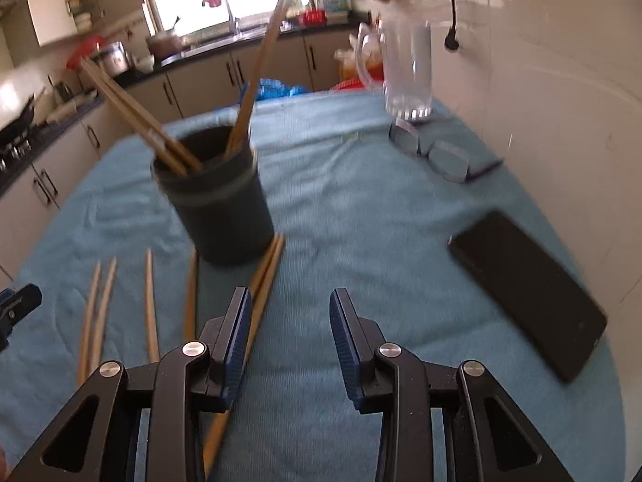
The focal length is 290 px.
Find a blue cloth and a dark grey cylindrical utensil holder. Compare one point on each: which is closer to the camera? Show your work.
Blue cloth: pixel (367, 218), depth ≈ 25.5 cm
Dark grey cylindrical utensil holder: pixel (220, 205), depth ≈ 19.5 cm
Compare the depths: 19.5 < 25.5
Closer: dark grey cylindrical utensil holder
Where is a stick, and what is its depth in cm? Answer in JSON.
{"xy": [97, 270], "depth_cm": 26.5}
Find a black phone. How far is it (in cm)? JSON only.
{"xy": [479, 249], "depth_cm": 19.4}
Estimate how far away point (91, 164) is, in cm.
112.8
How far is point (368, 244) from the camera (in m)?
0.233
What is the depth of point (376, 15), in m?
0.958
